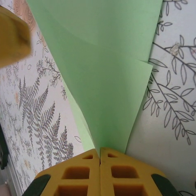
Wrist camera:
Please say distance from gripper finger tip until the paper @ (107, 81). 44 millimetres from the fingertips.
